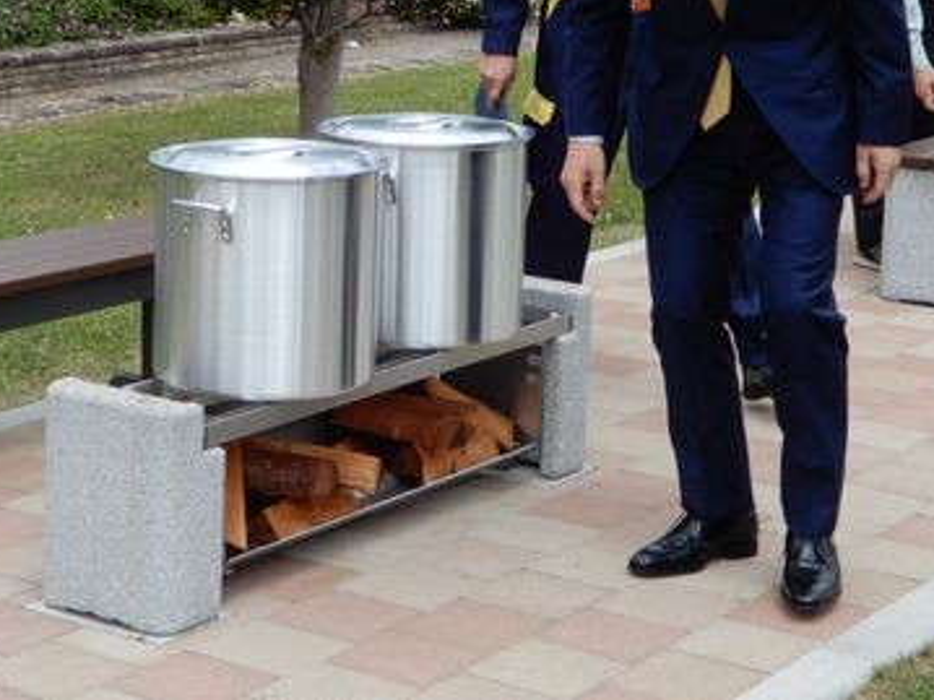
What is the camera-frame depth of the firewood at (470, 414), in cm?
580.5
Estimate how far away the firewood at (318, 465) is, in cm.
535.4
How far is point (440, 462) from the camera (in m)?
5.598
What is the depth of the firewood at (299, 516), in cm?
524.2
